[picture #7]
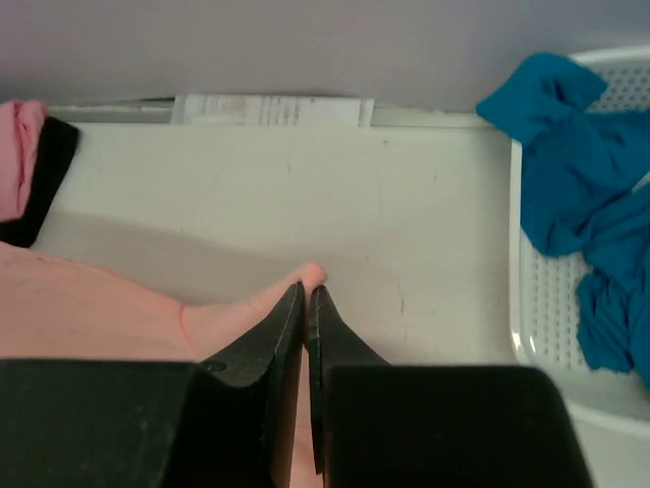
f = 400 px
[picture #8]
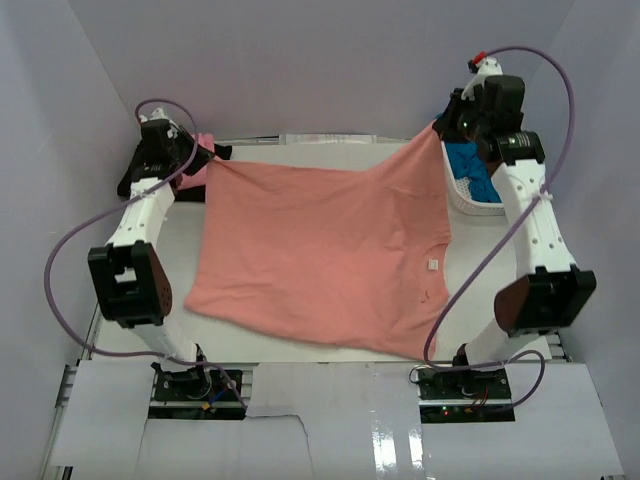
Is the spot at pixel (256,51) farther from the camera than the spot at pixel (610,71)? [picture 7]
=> Yes
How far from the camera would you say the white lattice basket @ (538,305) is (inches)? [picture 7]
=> ~16.6 inches
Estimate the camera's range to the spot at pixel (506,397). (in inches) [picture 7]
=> ~1.3 inches
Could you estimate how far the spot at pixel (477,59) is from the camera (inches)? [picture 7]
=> ~17.7 inches
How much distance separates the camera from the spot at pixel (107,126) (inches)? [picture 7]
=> ~25.4 inches
